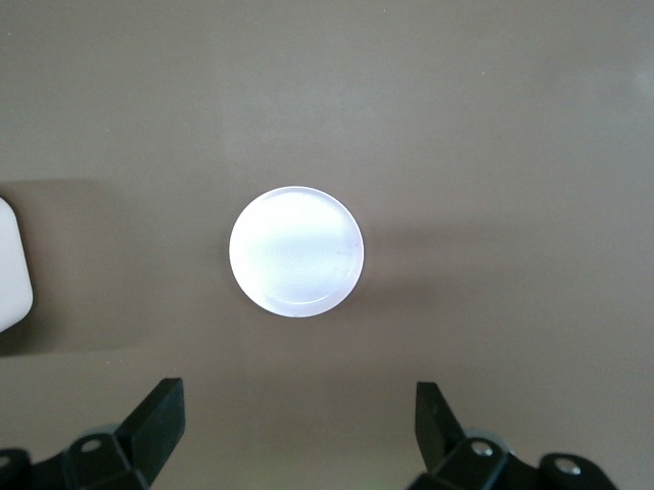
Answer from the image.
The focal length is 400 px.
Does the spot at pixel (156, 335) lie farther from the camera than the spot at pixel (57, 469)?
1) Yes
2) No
1

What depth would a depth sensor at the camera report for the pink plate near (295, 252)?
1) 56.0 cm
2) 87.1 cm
1

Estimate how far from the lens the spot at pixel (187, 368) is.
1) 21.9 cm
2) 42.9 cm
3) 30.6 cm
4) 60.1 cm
4

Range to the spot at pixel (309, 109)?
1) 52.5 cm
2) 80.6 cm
1

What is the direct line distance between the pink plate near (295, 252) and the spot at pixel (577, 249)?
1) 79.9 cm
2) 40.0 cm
2

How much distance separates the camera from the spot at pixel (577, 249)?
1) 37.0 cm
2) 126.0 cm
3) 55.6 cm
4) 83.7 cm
3

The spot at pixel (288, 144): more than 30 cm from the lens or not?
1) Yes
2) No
1

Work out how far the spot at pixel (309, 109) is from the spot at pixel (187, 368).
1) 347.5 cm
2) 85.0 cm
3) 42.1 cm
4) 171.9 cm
3

